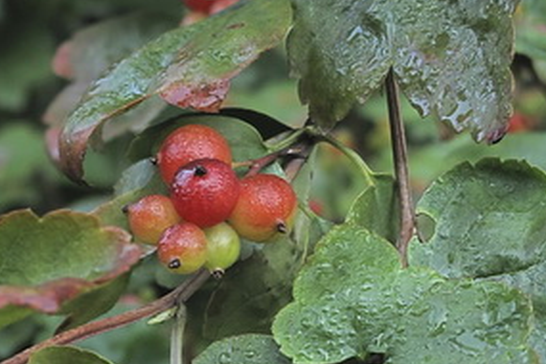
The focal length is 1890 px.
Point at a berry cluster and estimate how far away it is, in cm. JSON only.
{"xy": [207, 204], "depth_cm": 22.7}
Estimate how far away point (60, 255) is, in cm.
22.2
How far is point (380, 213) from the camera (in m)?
0.241
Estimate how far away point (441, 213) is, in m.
0.234
